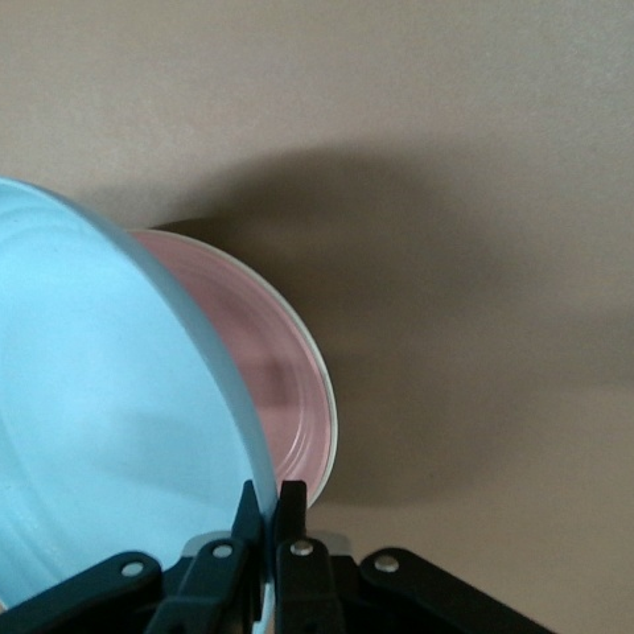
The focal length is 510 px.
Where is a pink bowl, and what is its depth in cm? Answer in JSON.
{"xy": [272, 349], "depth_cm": 25.9}
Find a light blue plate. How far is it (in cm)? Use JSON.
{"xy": [82, 423], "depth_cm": 20.7}
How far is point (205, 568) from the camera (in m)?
0.110
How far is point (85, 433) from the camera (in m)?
0.209
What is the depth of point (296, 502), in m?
0.143
